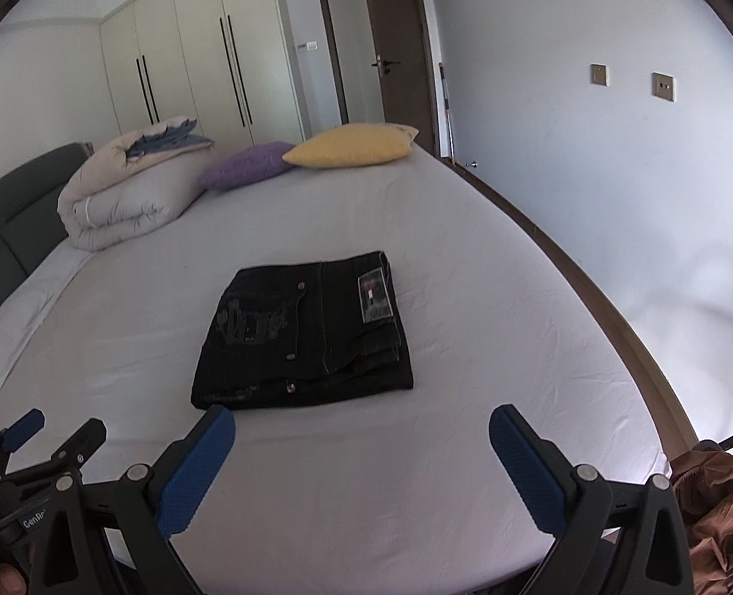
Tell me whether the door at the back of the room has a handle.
Yes, it does.

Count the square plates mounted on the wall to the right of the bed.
There are two square plates on that wall.

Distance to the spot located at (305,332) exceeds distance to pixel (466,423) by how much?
approx. 0.101 m

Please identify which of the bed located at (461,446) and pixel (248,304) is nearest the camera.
the bed located at (461,446)

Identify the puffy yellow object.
It is a yellow pillow.

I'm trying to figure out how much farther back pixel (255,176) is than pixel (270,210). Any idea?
approx. 0.252 m

